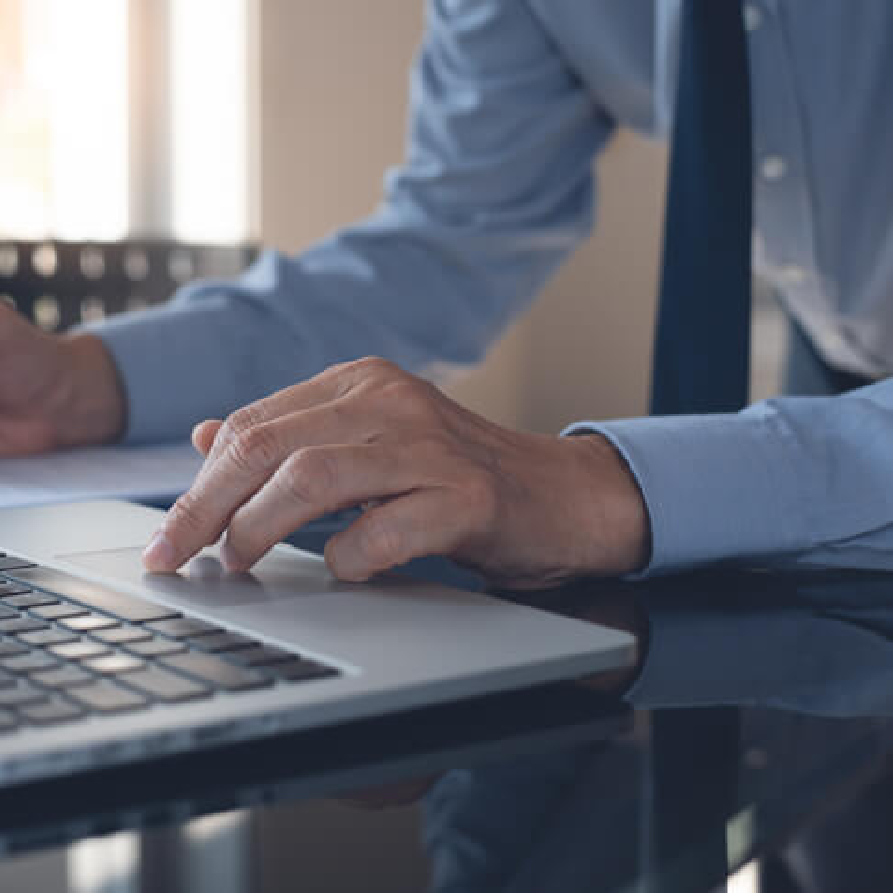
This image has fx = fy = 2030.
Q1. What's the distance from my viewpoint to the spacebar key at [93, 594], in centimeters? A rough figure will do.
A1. 77 cm

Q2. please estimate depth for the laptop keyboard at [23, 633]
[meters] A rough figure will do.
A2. 0.73 m

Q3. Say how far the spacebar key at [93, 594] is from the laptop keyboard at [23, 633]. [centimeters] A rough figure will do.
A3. 5 cm

